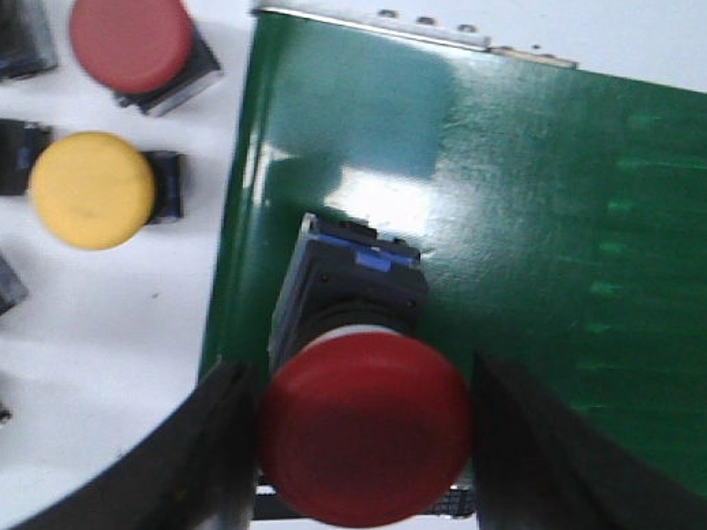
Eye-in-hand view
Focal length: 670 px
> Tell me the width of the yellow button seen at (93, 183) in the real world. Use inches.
1.5 in
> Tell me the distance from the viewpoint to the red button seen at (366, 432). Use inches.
4.5 in
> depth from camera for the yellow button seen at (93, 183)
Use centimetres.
21.7 cm
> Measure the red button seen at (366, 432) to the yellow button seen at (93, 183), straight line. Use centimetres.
14.5 cm
